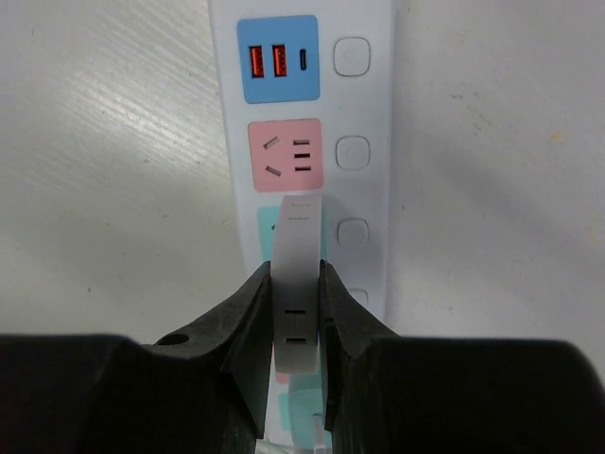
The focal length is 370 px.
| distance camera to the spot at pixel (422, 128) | 0.200 m |
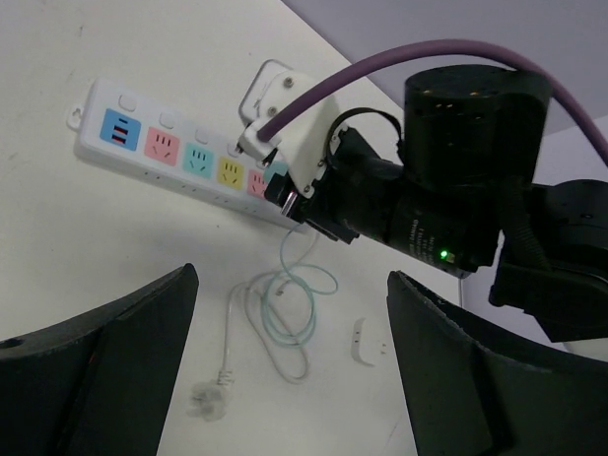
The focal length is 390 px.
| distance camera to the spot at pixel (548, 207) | 0.215 m |
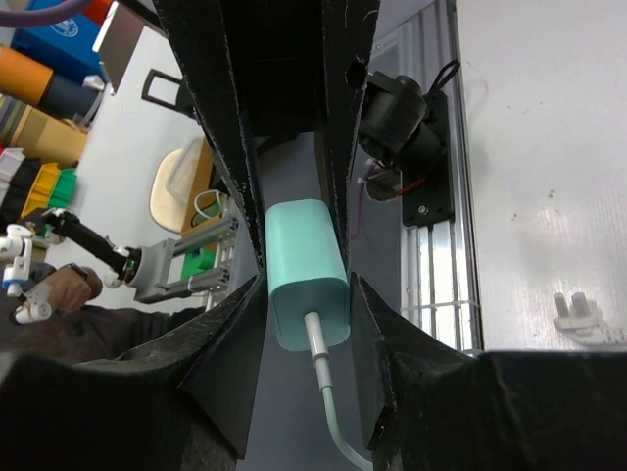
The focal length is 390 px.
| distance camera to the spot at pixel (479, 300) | 0.425 m |
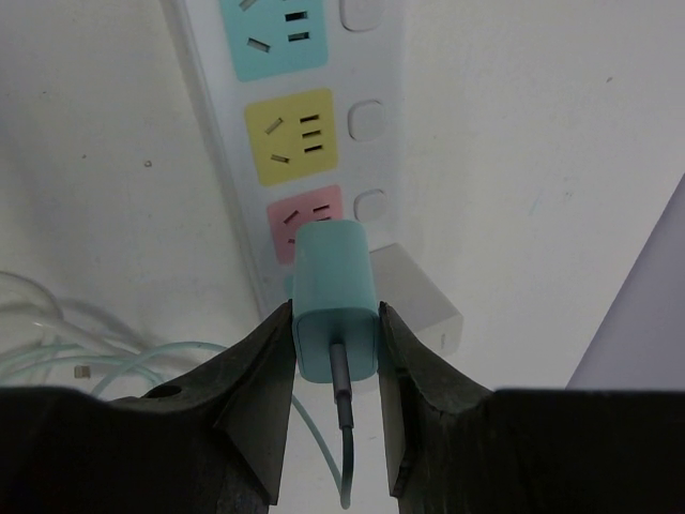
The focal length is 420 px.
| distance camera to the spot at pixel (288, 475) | 0.063 m |
